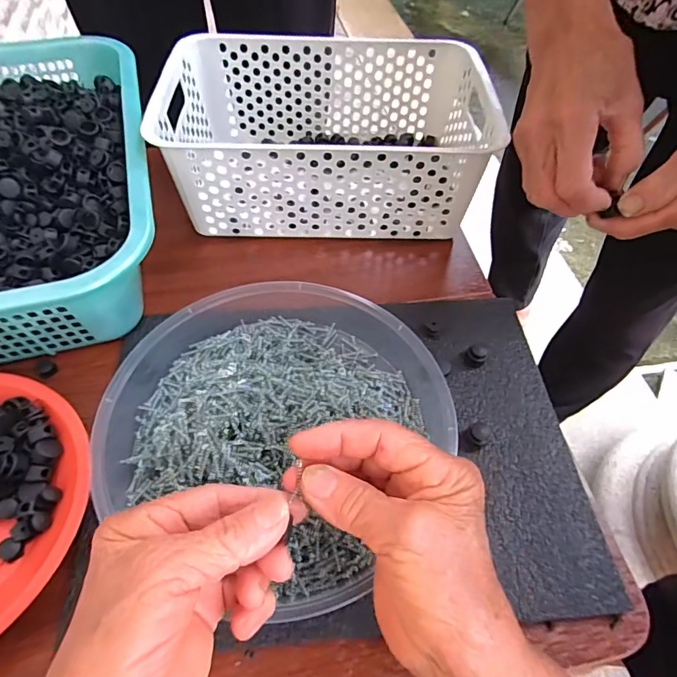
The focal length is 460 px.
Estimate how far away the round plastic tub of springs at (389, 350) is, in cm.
33.2
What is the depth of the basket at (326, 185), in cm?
47.7
